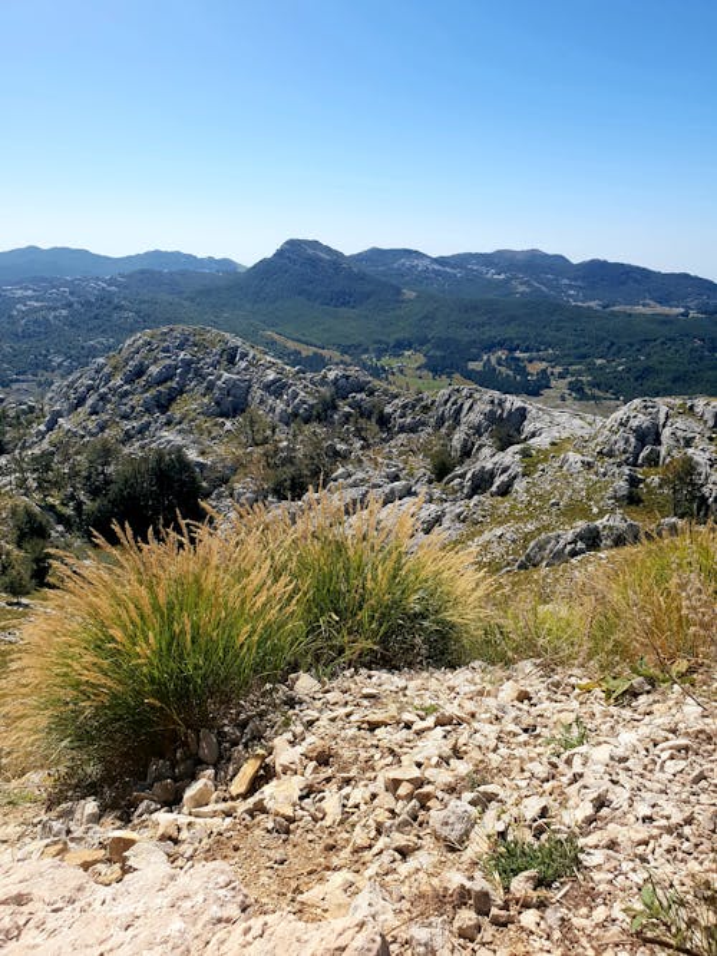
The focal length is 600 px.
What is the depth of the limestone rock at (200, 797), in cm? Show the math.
Edge pixels: (181, 804), (215, 786)
Real size ≈ 22.3 cm
Apparent size = √((215 - 181)² + (804 - 786)²) = 38 px
Depth = focal length · real size / apparent size = 600 · 22.3 / 38 = 352.1 cm
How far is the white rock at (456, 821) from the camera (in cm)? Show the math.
Edge pixels: (463, 801), (442, 842)
Real size ≈ 21.6 cm
Apparent size = √((463 - 442)² + (842 - 801)²) = 46 px
Depth = focal length · real size / apparent size = 600 · 21.6 / 46 = 281.7 cm
